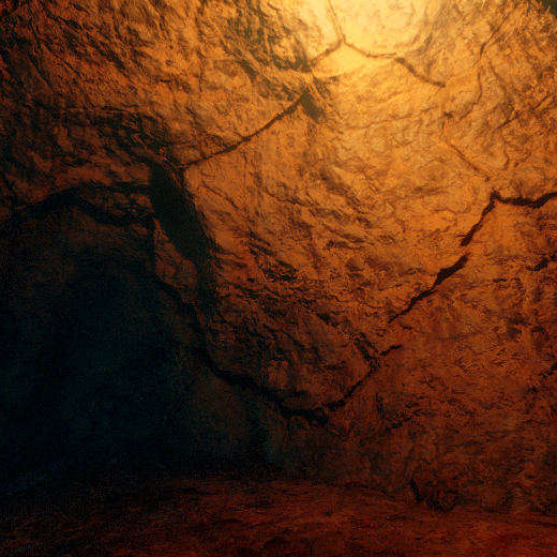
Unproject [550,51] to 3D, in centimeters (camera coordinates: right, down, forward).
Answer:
(268, -224, 351)

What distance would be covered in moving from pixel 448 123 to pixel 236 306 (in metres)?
3.39

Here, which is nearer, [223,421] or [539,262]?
[539,262]

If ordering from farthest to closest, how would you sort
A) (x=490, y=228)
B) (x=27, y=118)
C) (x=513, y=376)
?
1. (x=27, y=118)
2. (x=490, y=228)
3. (x=513, y=376)

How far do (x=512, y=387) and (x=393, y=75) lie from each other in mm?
3289

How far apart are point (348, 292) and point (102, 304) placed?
13.2 feet

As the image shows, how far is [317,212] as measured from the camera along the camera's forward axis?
4.40 metres

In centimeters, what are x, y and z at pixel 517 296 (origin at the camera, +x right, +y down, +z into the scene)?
(213, 16, 313)

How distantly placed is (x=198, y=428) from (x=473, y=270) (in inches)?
148

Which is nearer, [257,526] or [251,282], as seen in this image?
[257,526]

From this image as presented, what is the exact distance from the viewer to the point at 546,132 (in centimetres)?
356

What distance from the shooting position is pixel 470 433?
2.55m

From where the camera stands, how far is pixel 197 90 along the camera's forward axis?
13.1 ft

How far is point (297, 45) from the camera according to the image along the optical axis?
12.1ft

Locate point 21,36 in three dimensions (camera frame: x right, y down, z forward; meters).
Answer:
(-2.47, -2.32, 3.23)

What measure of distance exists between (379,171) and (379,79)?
0.95 metres

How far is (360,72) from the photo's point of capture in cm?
365

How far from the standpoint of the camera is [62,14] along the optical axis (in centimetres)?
320

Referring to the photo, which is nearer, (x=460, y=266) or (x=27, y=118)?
(x=460, y=266)

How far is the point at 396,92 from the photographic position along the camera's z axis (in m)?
3.85

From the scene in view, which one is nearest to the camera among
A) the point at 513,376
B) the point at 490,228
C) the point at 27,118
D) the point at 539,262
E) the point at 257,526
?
the point at 257,526

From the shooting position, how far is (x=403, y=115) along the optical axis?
156 inches

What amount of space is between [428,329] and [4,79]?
5.03 meters
